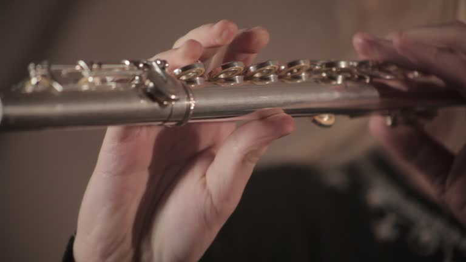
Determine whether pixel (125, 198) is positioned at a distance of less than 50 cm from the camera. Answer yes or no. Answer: Yes
